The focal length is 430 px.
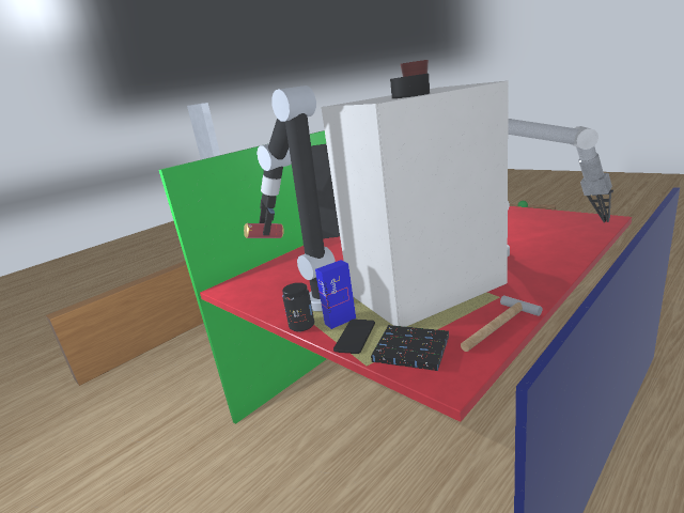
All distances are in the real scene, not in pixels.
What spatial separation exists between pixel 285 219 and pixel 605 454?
144.9cm

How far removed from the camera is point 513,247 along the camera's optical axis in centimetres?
162.6

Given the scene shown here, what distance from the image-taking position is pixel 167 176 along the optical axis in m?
1.475

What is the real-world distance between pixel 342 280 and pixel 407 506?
0.789 m

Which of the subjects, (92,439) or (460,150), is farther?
(92,439)

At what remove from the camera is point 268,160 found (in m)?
1.376

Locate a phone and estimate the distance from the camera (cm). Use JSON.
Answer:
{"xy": [354, 337], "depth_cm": 118.8}

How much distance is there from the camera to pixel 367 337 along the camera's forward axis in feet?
3.874

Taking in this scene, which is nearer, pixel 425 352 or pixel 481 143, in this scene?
pixel 425 352

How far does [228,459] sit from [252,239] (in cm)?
86.8

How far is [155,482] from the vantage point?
5.349ft

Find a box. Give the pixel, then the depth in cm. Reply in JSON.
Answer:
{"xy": [410, 347], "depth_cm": 108.4}

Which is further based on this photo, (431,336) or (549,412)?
(431,336)

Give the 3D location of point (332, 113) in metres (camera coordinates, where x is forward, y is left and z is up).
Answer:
(1.186, 0.025, 0.392)

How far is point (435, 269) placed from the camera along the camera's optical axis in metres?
1.211

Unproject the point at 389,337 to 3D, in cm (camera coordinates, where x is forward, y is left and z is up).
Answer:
(114.2, -12.6, -21.4)

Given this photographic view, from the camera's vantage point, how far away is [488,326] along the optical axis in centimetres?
111.7

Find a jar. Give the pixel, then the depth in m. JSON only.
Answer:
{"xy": [298, 307], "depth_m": 1.234}

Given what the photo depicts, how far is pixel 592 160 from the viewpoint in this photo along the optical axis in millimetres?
1367

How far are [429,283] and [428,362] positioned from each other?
0.265 m

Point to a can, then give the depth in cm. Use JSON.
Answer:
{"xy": [259, 231], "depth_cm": 152.1}
